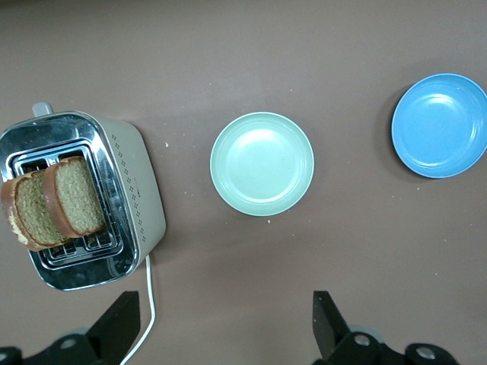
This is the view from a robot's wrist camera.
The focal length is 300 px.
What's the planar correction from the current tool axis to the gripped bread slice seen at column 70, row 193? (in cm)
The gripper should go 21.7cm to the left and 3.3cm up.
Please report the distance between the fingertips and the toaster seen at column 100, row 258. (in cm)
32.5cm.
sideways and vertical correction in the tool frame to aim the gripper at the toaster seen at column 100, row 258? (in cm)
In the gripper's own frame, pointing the fingers straight at the toaster seen at column 100, row 258 calls for a shift of 19.8cm to the left and 6.4cm down.
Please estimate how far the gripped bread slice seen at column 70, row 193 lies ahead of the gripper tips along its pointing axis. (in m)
0.218m in the pointing direction.
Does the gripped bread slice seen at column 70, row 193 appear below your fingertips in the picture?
No.
